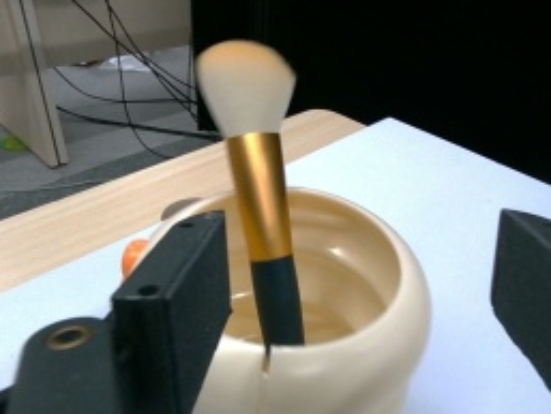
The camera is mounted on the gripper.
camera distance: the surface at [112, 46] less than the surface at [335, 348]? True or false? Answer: false
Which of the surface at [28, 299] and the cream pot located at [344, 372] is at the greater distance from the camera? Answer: surface at [28, 299]
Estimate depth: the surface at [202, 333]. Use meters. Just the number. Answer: 0.092
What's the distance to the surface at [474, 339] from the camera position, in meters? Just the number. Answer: 0.257
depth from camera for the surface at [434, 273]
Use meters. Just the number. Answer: 0.303
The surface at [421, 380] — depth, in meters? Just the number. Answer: 0.234
